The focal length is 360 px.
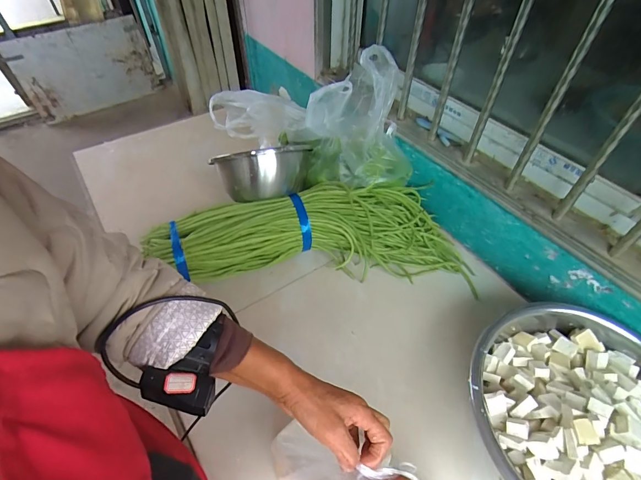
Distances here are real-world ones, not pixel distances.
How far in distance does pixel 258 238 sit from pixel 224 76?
4.291 ft

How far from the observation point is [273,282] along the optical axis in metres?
0.821

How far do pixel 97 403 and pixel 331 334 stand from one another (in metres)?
0.582

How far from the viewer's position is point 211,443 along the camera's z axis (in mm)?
619

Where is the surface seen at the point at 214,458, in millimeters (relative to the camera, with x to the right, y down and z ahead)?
(-181, 373, 605)

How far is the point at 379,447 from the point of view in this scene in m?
0.378

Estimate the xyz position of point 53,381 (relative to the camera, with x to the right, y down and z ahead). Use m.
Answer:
(-0.131, 0.069, 0.174)

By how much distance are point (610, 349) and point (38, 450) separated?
2.700ft

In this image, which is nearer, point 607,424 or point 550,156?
point 607,424

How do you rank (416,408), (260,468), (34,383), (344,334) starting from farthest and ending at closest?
1. (344,334)
2. (416,408)
3. (260,468)
4. (34,383)

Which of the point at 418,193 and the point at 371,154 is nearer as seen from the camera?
the point at 371,154

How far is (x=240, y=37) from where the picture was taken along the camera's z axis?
150.1cm

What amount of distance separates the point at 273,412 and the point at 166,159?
0.837 m

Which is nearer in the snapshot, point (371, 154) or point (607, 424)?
point (607, 424)

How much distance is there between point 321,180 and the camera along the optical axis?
0.877m

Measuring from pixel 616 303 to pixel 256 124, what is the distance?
3.024ft

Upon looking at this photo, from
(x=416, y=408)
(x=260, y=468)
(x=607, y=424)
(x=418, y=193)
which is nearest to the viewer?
(x=607, y=424)

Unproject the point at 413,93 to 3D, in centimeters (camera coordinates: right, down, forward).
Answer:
(24.0, -37.7, 91.5)

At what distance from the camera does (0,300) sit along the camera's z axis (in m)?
0.163

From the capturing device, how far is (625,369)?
0.607m

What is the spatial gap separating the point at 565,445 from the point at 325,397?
380 mm

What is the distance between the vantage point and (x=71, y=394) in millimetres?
182

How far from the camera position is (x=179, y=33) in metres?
1.992
